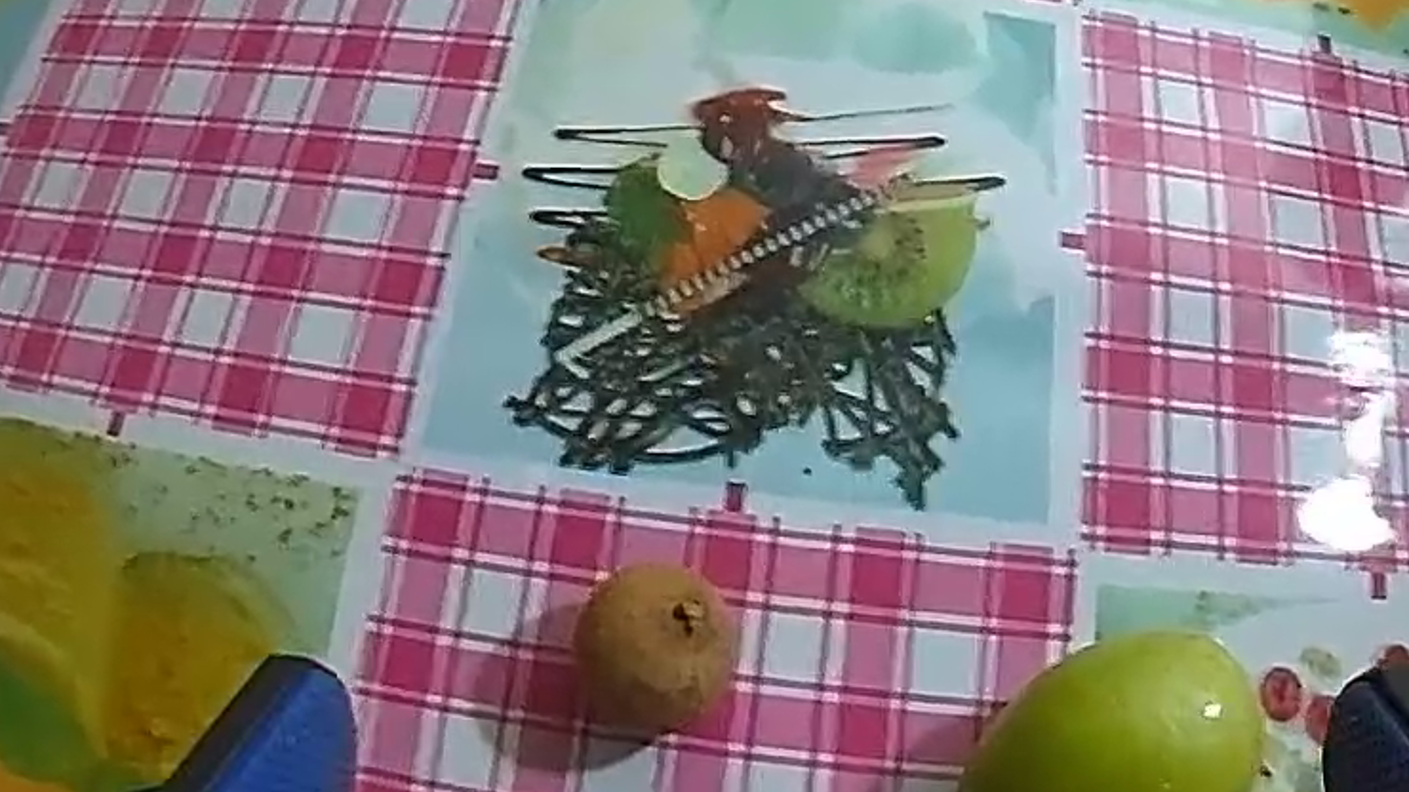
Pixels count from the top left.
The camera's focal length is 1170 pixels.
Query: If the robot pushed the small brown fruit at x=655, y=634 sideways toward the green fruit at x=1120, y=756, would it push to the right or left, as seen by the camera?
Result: Right
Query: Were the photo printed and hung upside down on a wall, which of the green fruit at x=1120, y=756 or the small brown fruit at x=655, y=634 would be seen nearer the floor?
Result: The small brown fruit
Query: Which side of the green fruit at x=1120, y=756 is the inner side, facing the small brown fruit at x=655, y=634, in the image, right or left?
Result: Left
